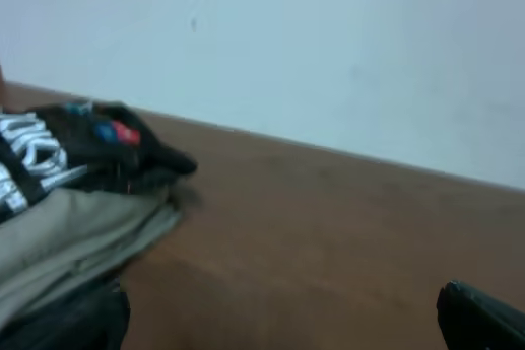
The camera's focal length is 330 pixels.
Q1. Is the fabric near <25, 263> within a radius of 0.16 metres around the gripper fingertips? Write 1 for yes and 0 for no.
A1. 0

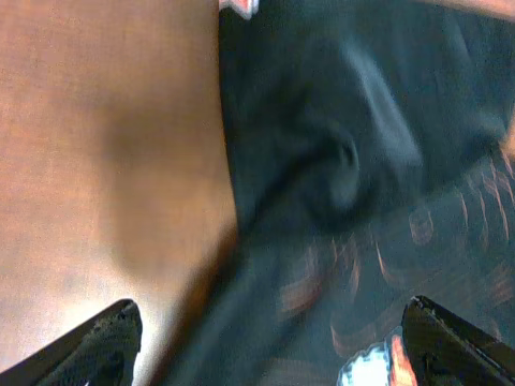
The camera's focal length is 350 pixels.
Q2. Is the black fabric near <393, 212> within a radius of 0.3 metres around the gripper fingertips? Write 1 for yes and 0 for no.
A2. 1

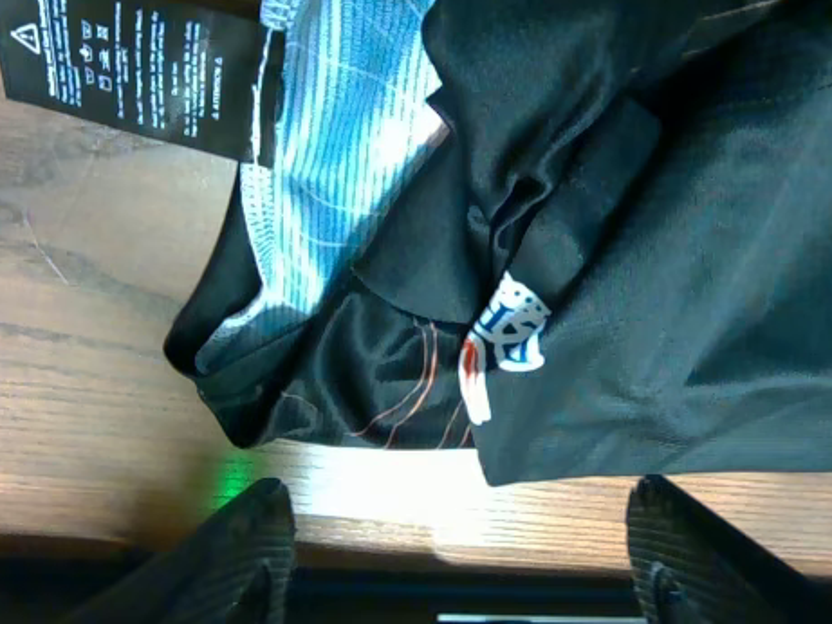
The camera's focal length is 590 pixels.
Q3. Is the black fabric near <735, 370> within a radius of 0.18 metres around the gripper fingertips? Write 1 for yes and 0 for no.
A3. 1

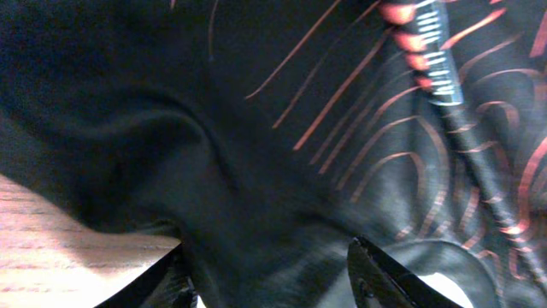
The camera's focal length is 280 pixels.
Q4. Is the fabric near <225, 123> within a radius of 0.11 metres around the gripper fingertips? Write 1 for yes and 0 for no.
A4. 1

